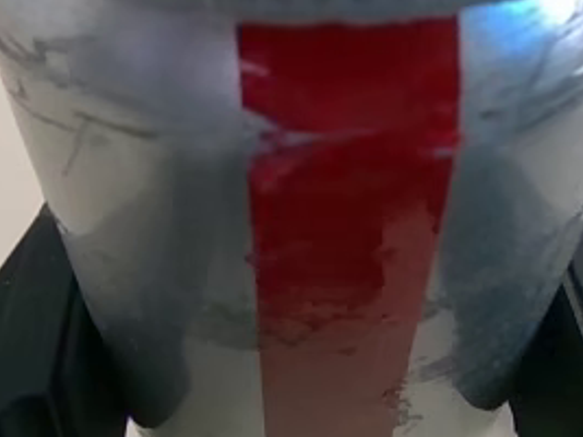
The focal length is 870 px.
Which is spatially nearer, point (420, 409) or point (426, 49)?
point (426, 49)

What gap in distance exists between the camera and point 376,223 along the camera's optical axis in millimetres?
62

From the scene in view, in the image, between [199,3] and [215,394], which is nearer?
[199,3]

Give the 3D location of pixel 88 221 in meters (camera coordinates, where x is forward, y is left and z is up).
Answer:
(0.071, 0.017, 0.000)

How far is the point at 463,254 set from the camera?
6.8 cm

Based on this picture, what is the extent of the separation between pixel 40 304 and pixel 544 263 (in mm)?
50

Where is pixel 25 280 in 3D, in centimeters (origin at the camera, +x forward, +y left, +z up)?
(9.1, 2.8, -0.7)

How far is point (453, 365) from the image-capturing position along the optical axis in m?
0.081

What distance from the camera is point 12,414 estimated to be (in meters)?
0.079

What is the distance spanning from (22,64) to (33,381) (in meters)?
0.033

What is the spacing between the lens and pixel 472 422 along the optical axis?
0.312 ft

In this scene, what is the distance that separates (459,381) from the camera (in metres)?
0.085

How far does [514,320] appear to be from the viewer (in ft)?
0.268

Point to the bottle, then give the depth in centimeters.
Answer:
[341, 127], 5.6 centimeters

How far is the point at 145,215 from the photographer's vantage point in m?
0.065
